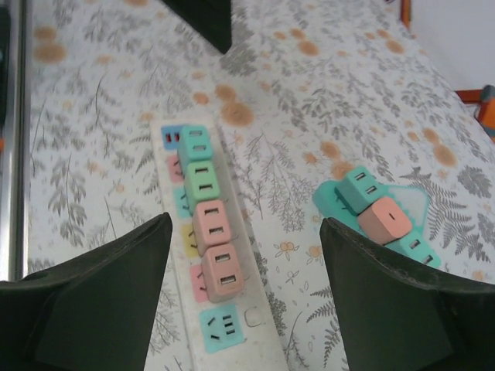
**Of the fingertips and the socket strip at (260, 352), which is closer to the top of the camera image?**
the fingertips

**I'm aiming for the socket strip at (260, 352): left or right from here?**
right

